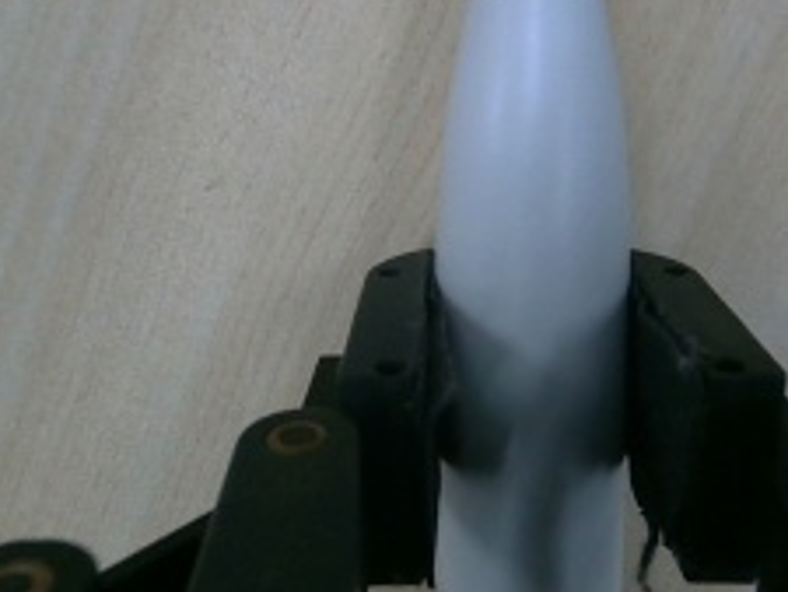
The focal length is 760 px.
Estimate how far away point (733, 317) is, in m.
0.078
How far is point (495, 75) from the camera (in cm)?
8.3
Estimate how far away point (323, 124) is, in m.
0.106
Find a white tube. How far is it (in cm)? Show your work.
Pixel: (534, 187)
Opposite edges: (439, 259), (628, 259)
Size in pixels = 628 - 439 = 189 px
Real size ≈ 2.1 cm
Depth = focal length * real size / size in pixels = 760 * 2.1 / 189 = 8.4 cm
